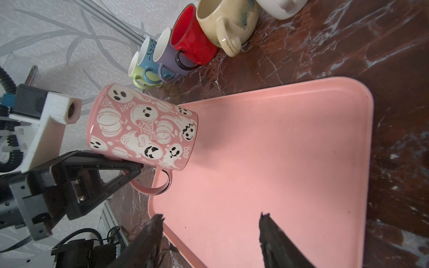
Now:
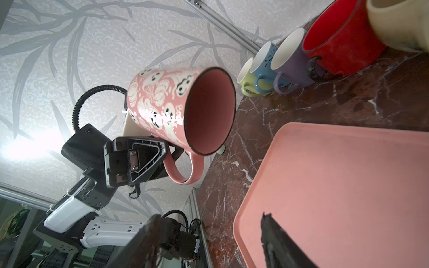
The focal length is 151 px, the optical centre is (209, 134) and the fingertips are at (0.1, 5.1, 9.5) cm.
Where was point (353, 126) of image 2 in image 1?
[208, 99]
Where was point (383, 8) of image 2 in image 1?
[202, 19]
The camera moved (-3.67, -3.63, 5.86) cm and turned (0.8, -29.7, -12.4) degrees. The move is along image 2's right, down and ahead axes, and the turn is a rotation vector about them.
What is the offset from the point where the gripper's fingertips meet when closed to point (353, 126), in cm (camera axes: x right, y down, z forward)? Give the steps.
Match in image 1: (208, 99)
Lens distortion: small
Corrected for the turn = (208, 99) rotated by (-0.8, 29.7, 12.4) degrees = (302, 106)
Parallax in x = 302 - 353 = -51 px
Pixels from centre = 302 - 209 = 93 px
Depth = (focal length × move right - pixels from centre × move ahead) / parallax = (151 × (-3.67) - 93 × 5.86) / (-51) = (-554.17 - 544.98) / (-51) = -1099.15 / (-51) = 21.6 cm
Right of the camera = (x - centre x) × depth / focal length = (353 - 209) × 21.6 / 151 = 20.6 cm
Down from the camera = (y - centre y) × depth / focal length = (126 - 134) × 21.6 / 151 = -1.1 cm
Offset = (right, down, depth) - fingertips = (20.6, -1.1, 21.6) - (0.1, 5.1, 9.5) = (20.5, -6.2, 12.1) cm
Would the fingertips close on that exact spot? no
